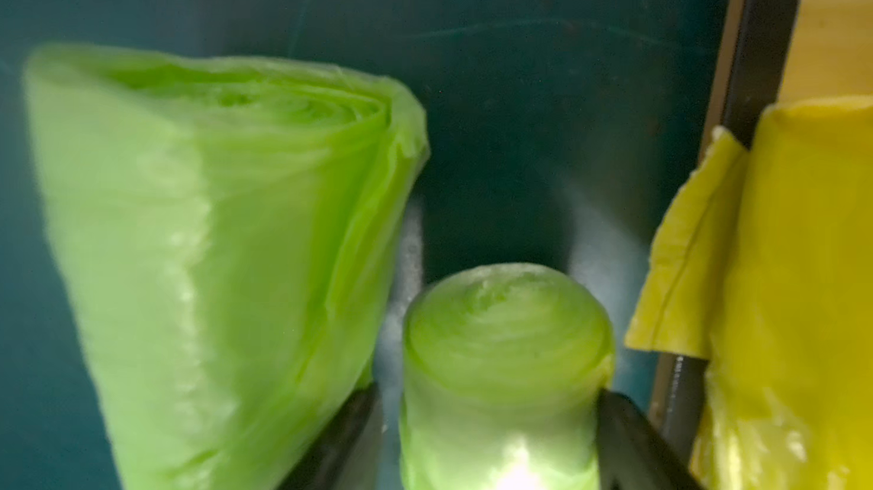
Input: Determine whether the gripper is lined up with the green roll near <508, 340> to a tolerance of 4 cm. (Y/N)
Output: Y.
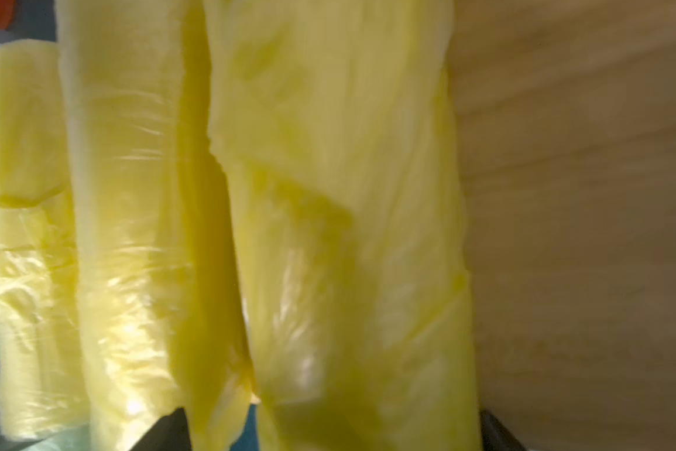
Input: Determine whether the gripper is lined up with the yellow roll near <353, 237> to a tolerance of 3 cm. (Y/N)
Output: N.
